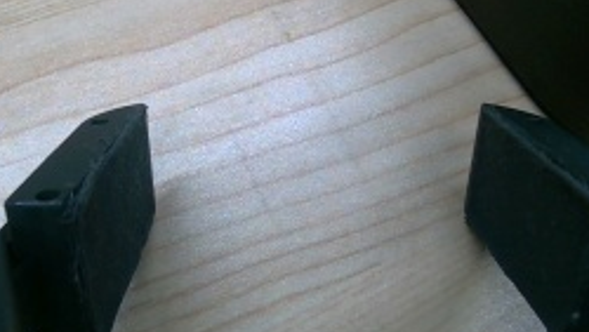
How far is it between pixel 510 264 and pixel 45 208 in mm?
68

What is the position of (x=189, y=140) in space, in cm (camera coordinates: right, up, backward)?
(-2.3, 0.6, -11.1)

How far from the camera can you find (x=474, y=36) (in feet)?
0.413

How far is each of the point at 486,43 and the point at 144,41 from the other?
0.083m

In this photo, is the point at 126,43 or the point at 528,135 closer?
the point at 528,135

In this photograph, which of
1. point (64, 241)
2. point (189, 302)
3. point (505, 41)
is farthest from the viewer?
point (505, 41)

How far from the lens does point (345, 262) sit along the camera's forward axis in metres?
0.101

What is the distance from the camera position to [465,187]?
0.109 metres

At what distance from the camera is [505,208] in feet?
0.273

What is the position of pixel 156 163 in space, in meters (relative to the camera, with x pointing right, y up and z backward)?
(-0.030, 0.001, -0.109)

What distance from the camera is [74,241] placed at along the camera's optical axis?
64mm

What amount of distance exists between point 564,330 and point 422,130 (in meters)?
0.054

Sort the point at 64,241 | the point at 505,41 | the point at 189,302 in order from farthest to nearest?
the point at 505,41, the point at 189,302, the point at 64,241

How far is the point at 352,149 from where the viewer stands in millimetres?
112

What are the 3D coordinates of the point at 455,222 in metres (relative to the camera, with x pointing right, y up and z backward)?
(0.033, -0.012, -0.106)

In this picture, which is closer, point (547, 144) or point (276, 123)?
point (547, 144)

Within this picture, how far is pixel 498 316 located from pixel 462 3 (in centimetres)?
7.4

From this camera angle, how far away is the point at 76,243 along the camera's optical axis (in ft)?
0.210

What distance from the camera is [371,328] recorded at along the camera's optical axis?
0.096 meters

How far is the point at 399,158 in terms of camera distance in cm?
11.1

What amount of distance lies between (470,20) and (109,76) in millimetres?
89

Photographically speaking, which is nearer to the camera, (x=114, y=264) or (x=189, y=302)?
(x=114, y=264)

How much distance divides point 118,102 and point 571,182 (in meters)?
0.090
